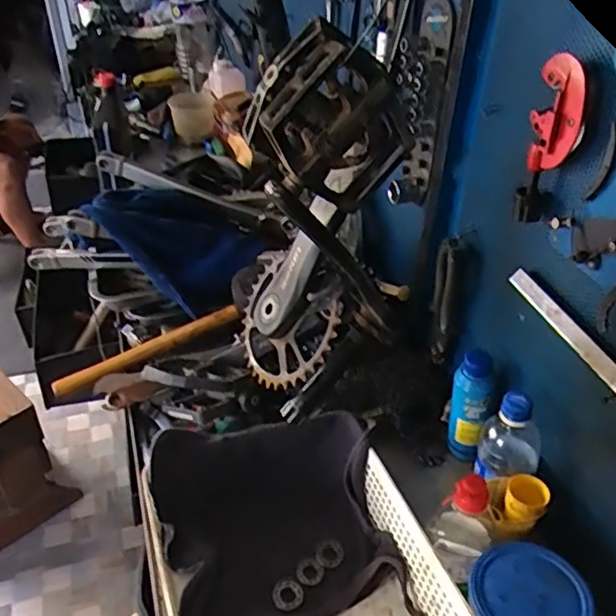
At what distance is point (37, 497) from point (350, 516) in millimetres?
1241

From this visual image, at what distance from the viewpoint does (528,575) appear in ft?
1.809

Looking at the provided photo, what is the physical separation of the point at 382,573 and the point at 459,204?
0.425 metres

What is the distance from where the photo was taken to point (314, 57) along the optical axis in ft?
1.369

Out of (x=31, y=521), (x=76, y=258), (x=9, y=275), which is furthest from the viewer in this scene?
(x=9, y=275)

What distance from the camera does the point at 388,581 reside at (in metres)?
0.635

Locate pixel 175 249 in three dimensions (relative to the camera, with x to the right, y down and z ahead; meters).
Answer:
(-0.199, -0.088, 0.919)

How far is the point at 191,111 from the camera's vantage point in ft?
4.924

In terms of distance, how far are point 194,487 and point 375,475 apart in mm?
198

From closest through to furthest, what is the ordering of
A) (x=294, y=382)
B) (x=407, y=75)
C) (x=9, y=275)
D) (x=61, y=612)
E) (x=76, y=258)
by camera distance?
(x=294, y=382) → (x=407, y=75) → (x=76, y=258) → (x=61, y=612) → (x=9, y=275)

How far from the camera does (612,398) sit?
525mm

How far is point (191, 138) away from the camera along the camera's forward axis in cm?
153.1

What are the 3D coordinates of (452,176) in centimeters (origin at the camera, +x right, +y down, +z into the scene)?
(17.5, -15.9, 74.4)

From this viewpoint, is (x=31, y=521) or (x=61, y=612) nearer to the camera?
(x=61, y=612)

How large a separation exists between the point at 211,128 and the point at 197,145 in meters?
0.071

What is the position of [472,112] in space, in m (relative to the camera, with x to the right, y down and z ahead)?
(0.185, -0.220, 0.689)

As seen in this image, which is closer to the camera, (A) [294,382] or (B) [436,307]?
(A) [294,382]

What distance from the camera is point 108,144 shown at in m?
1.132

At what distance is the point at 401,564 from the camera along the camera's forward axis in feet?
2.040

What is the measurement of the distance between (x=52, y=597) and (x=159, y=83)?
1.396 m

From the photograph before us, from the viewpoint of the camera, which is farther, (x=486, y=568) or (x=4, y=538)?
(x=4, y=538)

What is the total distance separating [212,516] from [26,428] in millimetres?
979

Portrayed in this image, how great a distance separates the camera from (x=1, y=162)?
2022 mm
